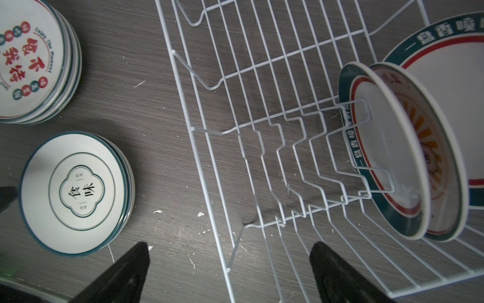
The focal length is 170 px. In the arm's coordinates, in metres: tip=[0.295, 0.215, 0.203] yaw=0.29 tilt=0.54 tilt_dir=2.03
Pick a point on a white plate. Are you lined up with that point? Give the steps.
White plate: pixel (402, 206)
Where the gripper would land: (245, 193)
Offset right in the image ~ 0.160 m
Offset up in the image ~ 0.008 m (measured in the arm's xy plane; from this camera angle, the point appears below the landing spot)
Image right, in the arm's axes = (cos(yaw), sin(yaw)) = (cos(0.29), sin(0.29)) = (0.958, 0.286)
Image up, in the arm's axes = (-sin(yaw), cos(yaw)) = (-0.286, 0.958)
Move = offset right * image right + offset up * image up = 0.160 * (0.958, 0.286) + 0.008 * (-0.286, 0.958) = (0.151, 0.053) m
Goal = tip + move = (0.295, 0.215) + (0.151, 0.053) = (0.446, 0.268) m
Distance to move = sqrt(0.151**2 + 0.053**2) = 0.160 m
Lined up (within 0.02 m)? 0.160 >= 0.02, so no
